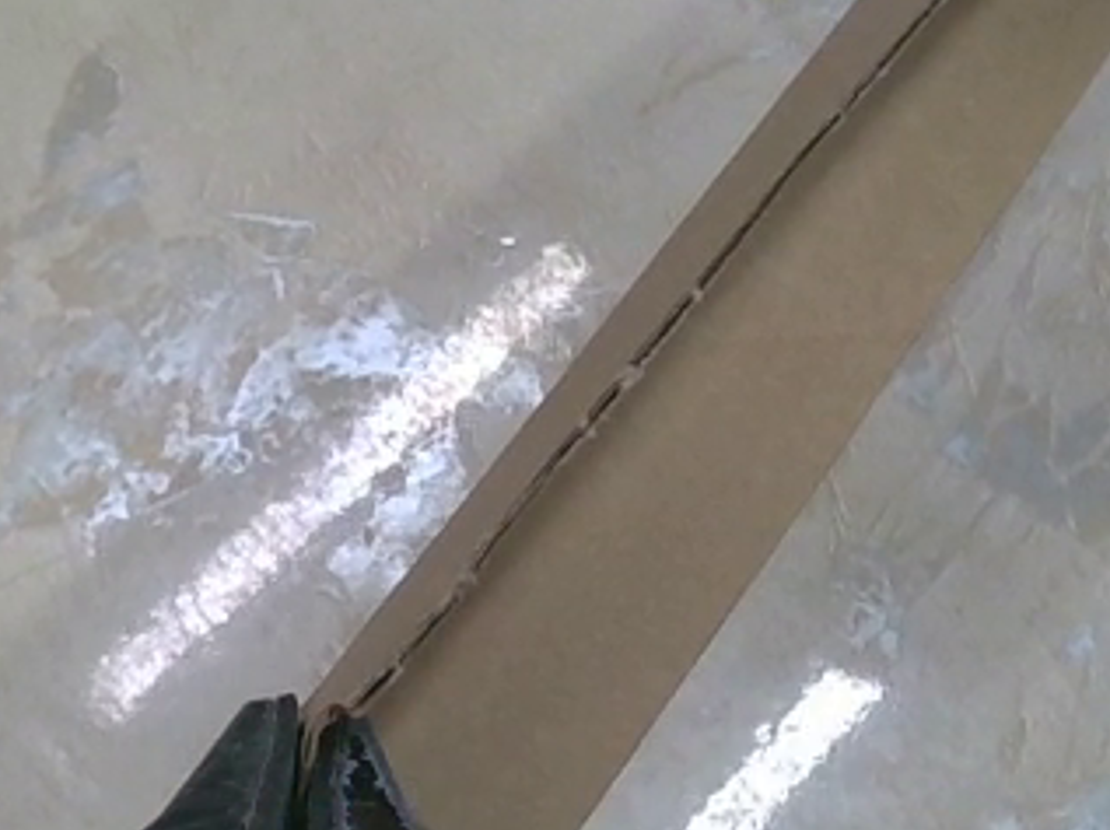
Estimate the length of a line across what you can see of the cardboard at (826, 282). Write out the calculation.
Real size: about 3.3 cm
Endpoints: (705, 195), (910, 342)
Apparent size = sqrt((910 - 705)^2 + (342 - 195)^2) = 252 px
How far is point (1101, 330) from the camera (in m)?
0.340
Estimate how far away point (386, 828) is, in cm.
10.6
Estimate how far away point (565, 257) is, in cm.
32.9
